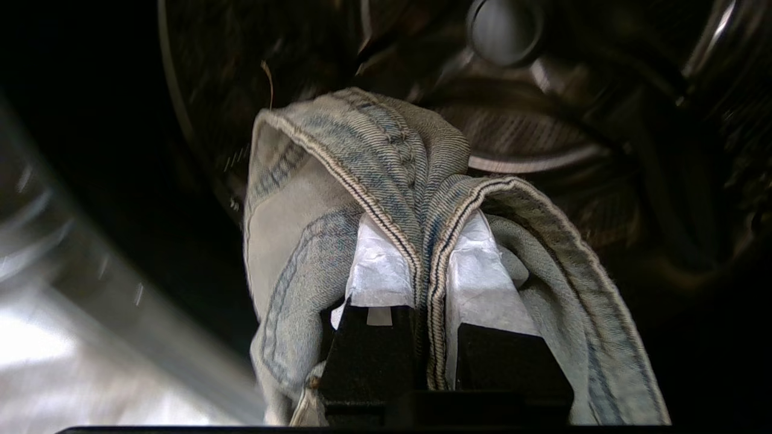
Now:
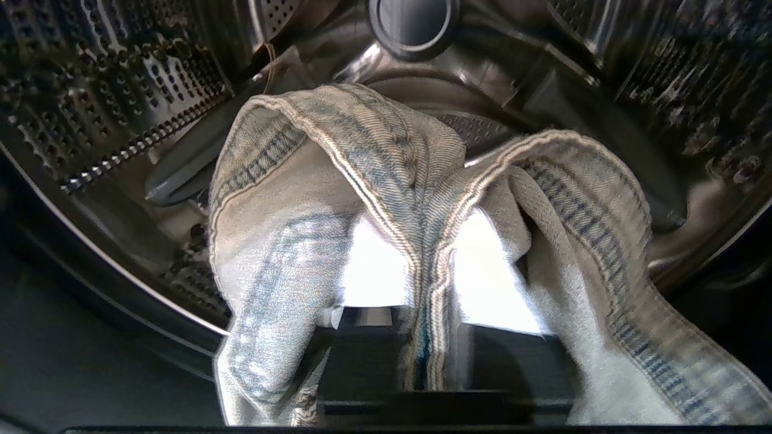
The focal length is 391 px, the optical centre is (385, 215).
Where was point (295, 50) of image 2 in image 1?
[395, 52]
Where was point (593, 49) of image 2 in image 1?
[687, 73]
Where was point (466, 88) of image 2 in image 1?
[549, 97]
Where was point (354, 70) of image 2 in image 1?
[445, 73]
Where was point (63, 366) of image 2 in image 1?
[232, 309]
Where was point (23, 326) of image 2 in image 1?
[213, 282]
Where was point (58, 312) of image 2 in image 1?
[228, 274]
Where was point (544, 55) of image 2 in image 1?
[632, 74]
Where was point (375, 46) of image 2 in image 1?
[467, 53]
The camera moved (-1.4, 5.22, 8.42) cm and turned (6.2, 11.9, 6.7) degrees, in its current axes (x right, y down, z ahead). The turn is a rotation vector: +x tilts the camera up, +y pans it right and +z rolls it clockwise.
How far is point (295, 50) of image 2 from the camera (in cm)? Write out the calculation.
Match in image 1: (395, 52)
Lens distortion: small
Corrected for the turn = (395, 52) rotated by (-6.2, -11.9, -6.7) degrees = (298, 102)
Disparity in y = 102 − 50 = 52 px
Pixels from centre = 102 − 215 = -113 px
Depth = (focal length × move down − pixels from centre × move ahead) / disparity = (391 × 5.22 − (-113) × 8.42) / 52 = (2041.02 − (-951.46)) / 52 = 2992.48 / 52 = 57.5 cm
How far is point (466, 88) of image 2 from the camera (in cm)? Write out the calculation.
Match in image 1: (549, 97)
Lens distortion: small
Corrected for the turn = (549, 97) rotated by (-6.2, -11.9, -6.7) degrees = (446, 135)
Disparity in y = 135 − 88 = 47 px
Pixels from centre = 135 − 215 = -80 px
Depth = (focal length × move down − pixels from centre × move ahead) / disparity = (391 × 5.22 − (-80) × 8.42) / 47 = (2041.02 − (-673.6)) / 47 = 2714.62 / 47 = 57.8 cm
